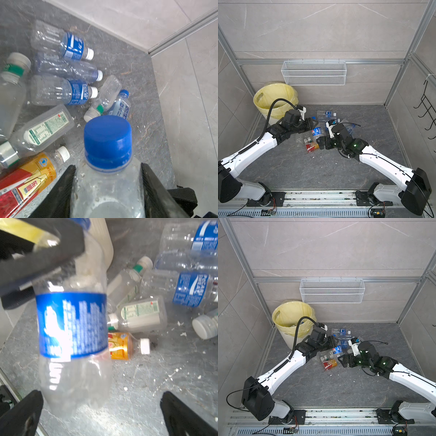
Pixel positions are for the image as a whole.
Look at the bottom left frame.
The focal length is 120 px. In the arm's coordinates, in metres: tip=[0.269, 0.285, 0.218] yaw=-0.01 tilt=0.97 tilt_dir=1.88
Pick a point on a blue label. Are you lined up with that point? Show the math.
Blue label: at (72, 324)
Where the gripper would land, going straight down: (100, 396)
Gap right in the picture ≈ -0.003 m
Gap up in the picture ≈ 0.042 m
Picture right, in the arm's axes = (cos(yaw), sin(yaw)) = (cos(-0.01), sin(-0.01)) = (1.000, -0.010)
Picture up, in the arm's axes = (-sin(yaw), cos(yaw)) = (0.010, 1.000)
Move = gap right × picture right + gap up × picture up = -0.003 × (1.000, -0.010) + 0.042 × (0.010, 1.000) = (-0.003, 0.042) m
New position = tip + move = (0.269, 0.285) + (-0.003, 0.042) = (0.266, 0.327) m
Distance to move = √((-0.003)² + 0.042²) = 0.042 m
Lined up (within 0.02 m)? 0.042 ≥ 0.02, so no
